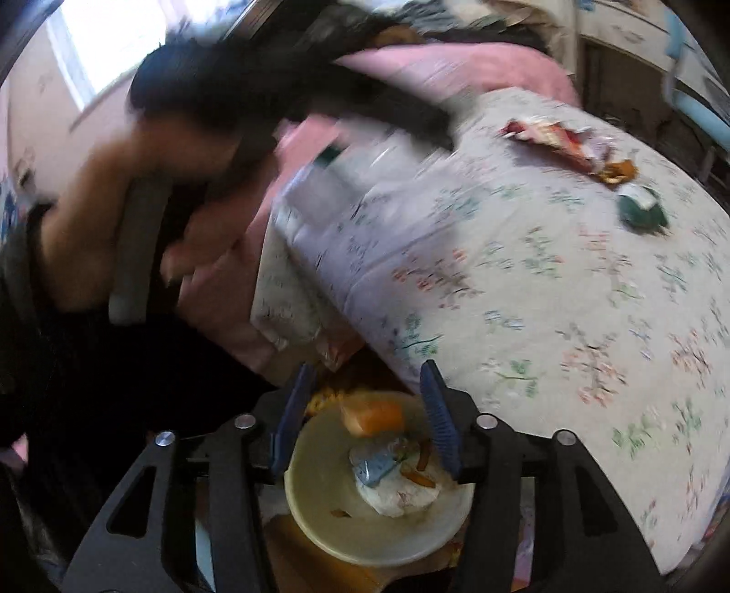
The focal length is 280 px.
> Guess how far the pale round bin seen at (320,502) is from the lens. (Unit: inches) Return JSON.
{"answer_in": 12}
> How far from the camera would you say the point at (522,355) is? (Unit: inches) Return JSON.
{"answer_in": 5}
> The point at (530,370) closer than 2 inches to the lens? Return JSON.
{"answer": false}
> Between the point at (551,159) and the point at (228,226), which is at greater depth? Return JSON.
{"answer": "point at (551,159)"}
> How far off is the point at (554,119) from whoever took this picture? (Unit: inches) Return JSON.
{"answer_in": 11}
> How far are the point at (554,119) and the pale round bin seen at (320,502) from each other? (Unit: inches) Return JSON.
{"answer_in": 25}
> What's the distance from my viewpoint to the point at (490,330)? (Unit: inches) Return JSON.
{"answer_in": 6}
